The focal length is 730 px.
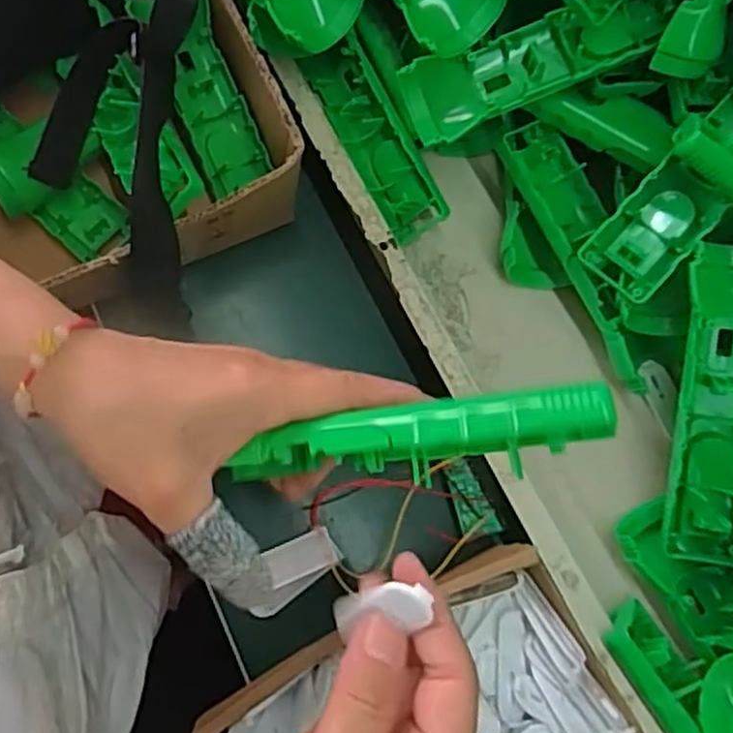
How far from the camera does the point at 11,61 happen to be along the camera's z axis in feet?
1.286

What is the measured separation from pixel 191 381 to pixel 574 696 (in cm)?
23.8

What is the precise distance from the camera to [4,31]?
1.219ft

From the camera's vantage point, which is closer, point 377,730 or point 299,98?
point 377,730

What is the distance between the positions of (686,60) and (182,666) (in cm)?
47.5

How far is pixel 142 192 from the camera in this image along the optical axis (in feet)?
1.216

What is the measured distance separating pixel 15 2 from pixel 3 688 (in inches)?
13.32

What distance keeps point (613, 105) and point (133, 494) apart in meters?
0.325

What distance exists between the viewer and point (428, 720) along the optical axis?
258 mm

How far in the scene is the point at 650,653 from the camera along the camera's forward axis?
0.384 metres

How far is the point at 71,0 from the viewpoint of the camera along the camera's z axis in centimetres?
38.6

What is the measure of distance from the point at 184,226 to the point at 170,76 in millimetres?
84

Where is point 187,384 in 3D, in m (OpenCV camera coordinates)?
(-0.068, 0.006, 0.270)

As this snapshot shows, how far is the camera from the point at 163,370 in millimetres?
273

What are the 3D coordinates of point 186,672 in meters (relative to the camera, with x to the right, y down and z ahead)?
(-0.123, 0.201, 0.505)

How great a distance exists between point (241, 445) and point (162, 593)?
0.738 ft

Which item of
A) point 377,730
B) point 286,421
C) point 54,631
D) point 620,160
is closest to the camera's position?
point 377,730

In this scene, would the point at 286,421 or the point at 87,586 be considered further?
the point at 87,586

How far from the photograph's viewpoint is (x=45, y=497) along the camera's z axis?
420mm

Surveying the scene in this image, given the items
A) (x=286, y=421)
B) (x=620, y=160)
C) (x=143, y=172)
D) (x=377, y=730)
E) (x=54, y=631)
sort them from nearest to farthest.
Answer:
(x=377, y=730) < (x=286, y=421) < (x=54, y=631) < (x=143, y=172) < (x=620, y=160)

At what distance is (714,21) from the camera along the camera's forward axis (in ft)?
1.159

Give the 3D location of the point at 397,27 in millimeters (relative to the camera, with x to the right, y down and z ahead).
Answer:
(18, -207, 424)
